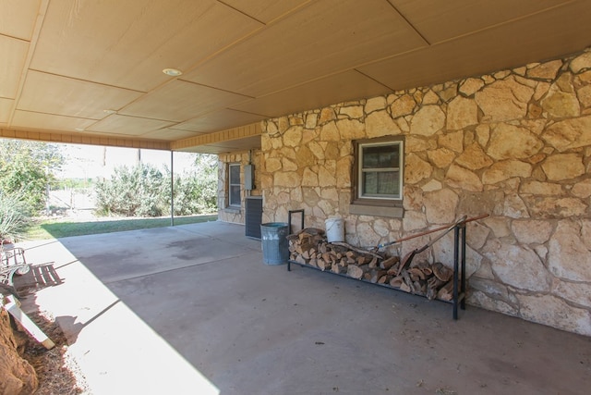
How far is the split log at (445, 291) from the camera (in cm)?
303.9
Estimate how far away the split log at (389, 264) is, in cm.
362.7
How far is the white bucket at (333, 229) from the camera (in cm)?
428.5
